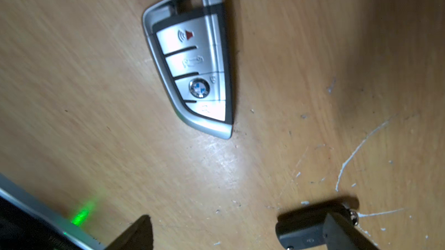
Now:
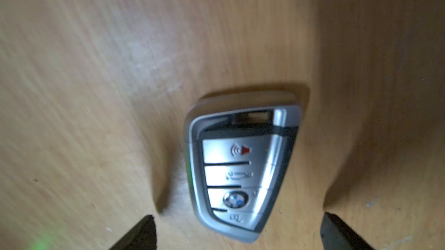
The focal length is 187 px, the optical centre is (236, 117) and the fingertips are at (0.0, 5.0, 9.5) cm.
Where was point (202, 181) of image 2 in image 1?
[168, 73]
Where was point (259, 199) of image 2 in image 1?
[217, 85]
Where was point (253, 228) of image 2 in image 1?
[224, 119]
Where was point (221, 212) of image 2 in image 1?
[192, 104]
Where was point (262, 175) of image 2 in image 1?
[211, 59]
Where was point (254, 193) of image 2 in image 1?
[211, 80]
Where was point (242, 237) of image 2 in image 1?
[219, 131]
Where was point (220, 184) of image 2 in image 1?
[182, 73]
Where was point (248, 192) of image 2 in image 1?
[206, 79]
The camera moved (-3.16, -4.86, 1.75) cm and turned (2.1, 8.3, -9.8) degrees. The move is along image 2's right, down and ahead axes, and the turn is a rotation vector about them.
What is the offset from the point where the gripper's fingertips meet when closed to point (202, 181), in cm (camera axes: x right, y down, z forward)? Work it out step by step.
Same point in image 1: (168, 73)
Lens distortion: small
Without the rotation = (168, 73) rotated by (-2.1, -8.3, 9.8) degrees = (145, 64)
Shift in y = 64 - 181 = -117 px
Pixels from centre = 64 - 117 = -53 px
Depth = (focal length * move down - pixels from centre * move ahead) / shift = (187 * (-4.86) - (-53) * 1.75) / (-117) = (-908.82 - (-92.75)) / (-117) = -816.07 / (-117) = 7.0 cm
Right of the camera: about -1.3 cm
Down from the camera: about 2.2 cm
Offset = (right, down, depth) - fingertips = (-1.3, 2.2, 7.0) - (0.0, 5.0, 9.5) = (-1.3, -2.8, -2.5) cm
Is that point where the fingertips would close? no
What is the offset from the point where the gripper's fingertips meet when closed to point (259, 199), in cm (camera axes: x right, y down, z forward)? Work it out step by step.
Same point in image 1: (217, 85)
Lens distortion: small
Without the rotation = (217, 85) rotated by (-2.1, -8.3, 9.8) degrees = (195, 86)
Shift in y = 86 - 199 = -113 px
Pixels from centre = 86 - 117 = -31 px
Depth = (focal length * move down - pixels from centre * move ahead) / shift = (187 * (-4.86) - (-31) * 1.75) / (-113) = (-908.82 - (-54.25)) / (-113) = -854.57 / (-113) = 7.6 cm
Right of the camera: about 0.9 cm
Down from the camera: about 3.1 cm
Offset = (right, down, depth) - fingertips = (0.9, 3.1, 7.6) - (0.0, 5.0, 9.5) = (0.9, -1.9, -1.9) cm
Is that point where the fingertips would close? no
